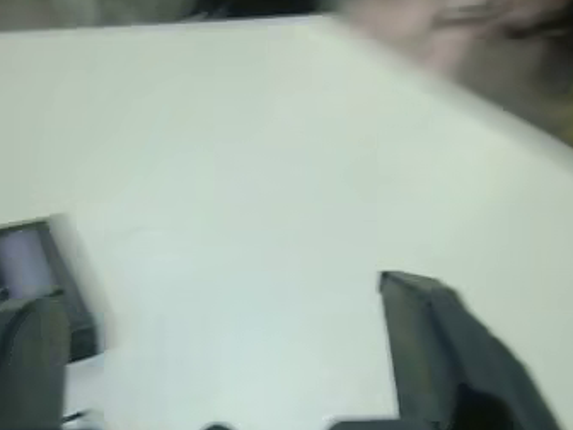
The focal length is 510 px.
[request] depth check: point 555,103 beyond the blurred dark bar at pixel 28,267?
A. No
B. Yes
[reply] B
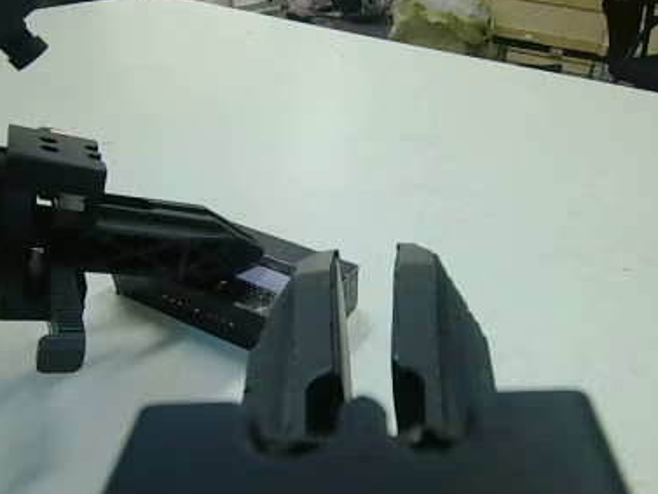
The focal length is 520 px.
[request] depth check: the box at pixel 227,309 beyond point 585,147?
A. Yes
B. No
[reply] B
